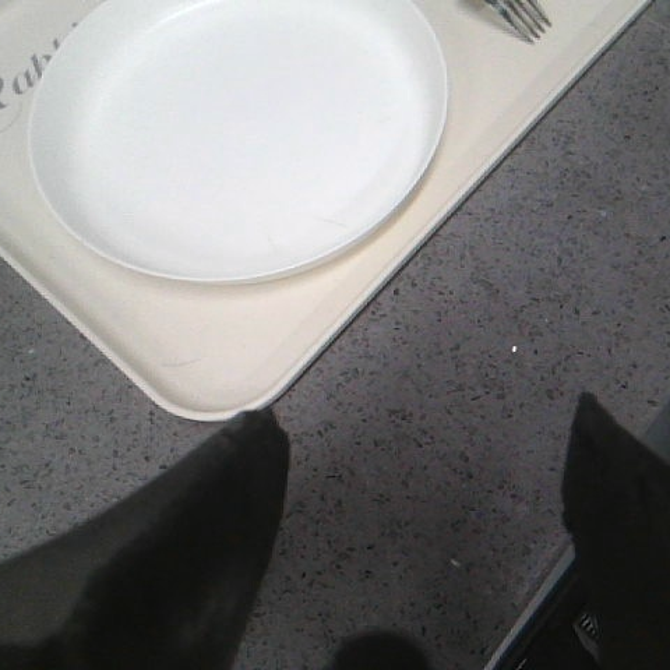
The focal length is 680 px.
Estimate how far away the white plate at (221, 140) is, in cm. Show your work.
Real size ≈ 17.7 cm
Edges: (30, 140), (437, 140)
Size in pixels = 437 − 30 = 407 px
Depth = focal length × real size ÷ size in pixels = 680 × 17.7 ÷ 407 = 29.6 cm
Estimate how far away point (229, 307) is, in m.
0.282
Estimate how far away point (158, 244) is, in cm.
29.2
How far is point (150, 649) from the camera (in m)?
0.076
